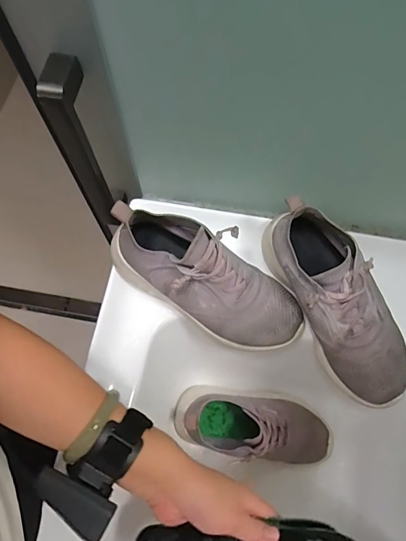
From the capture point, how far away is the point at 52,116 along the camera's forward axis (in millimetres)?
371

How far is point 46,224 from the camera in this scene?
60.10 inches

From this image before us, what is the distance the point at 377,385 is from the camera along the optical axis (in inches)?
14.84

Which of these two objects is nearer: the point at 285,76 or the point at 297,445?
the point at 285,76

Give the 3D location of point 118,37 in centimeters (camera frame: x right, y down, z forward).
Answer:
(-6.9, -18.9, 30.3)

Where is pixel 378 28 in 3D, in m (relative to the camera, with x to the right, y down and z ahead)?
(0.181, -0.250, 0.385)

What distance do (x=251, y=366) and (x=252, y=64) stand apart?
0.370m

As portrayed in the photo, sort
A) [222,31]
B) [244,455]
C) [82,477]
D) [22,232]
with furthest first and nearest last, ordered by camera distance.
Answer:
[22,232], [244,455], [222,31], [82,477]

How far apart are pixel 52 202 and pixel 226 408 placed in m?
1.290

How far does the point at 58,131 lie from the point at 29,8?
0.377 ft

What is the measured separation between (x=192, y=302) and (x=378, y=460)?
0.310 meters

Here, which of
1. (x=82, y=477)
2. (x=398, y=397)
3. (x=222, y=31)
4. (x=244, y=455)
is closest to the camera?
(x=82, y=477)

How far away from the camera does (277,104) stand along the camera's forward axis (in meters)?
0.434

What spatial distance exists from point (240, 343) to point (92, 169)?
10.82 inches

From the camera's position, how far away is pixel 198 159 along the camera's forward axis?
46.5 centimetres

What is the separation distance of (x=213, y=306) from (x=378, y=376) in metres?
0.181

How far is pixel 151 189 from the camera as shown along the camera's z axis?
47.5cm

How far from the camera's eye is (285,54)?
388mm

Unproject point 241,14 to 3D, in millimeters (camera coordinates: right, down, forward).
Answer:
(34, -229, 333)

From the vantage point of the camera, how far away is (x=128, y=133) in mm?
417

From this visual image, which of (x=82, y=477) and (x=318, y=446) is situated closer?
(x=82, y=477)

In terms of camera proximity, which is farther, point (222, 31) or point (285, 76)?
point (285, 76)

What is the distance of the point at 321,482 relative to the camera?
1.672 feet
